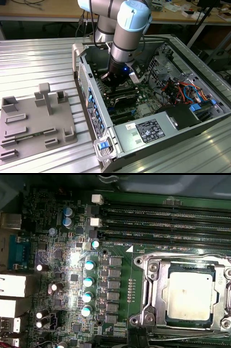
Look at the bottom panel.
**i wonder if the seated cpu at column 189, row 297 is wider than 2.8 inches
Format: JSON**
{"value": false}

